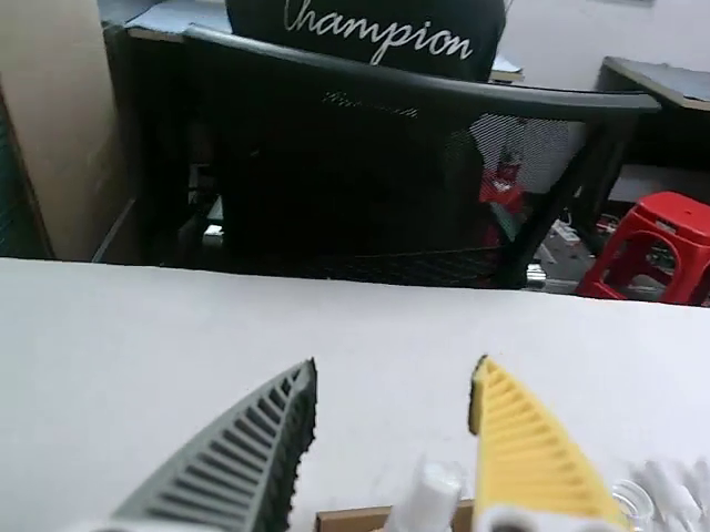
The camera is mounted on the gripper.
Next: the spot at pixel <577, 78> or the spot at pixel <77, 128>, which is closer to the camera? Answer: The spot at pixel <77, 128>.
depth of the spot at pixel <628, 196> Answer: 205.7 cm.
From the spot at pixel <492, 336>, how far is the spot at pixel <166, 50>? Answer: 142.5 cm.
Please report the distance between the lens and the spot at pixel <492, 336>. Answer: 47.5 cm.
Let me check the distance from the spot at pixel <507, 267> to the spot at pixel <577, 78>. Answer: 162.7 cm.
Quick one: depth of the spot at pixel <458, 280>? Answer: 70.6 cm.
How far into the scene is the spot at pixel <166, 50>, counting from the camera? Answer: 149.8 cm.
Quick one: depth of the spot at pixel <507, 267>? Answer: 70.0 cm.
